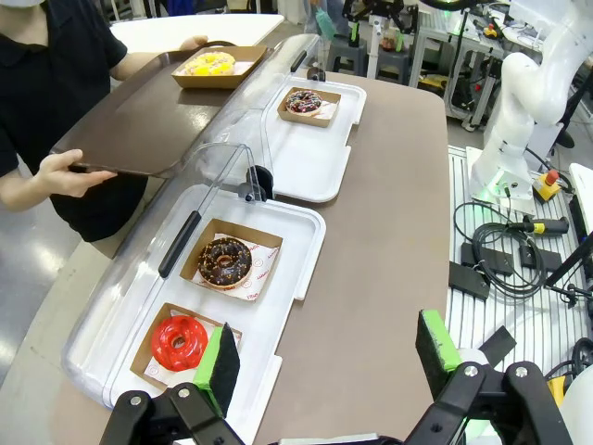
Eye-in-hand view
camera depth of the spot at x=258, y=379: 45.7 cm.
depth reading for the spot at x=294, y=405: 44.5 cm.
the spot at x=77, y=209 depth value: 62.9 cm.
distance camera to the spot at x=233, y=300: 53.8 cm.
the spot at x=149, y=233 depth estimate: 41.3 cm.
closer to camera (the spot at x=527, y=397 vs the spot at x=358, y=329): The spot at x=527, y=397.
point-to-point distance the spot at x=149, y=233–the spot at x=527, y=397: 42.9 cm.
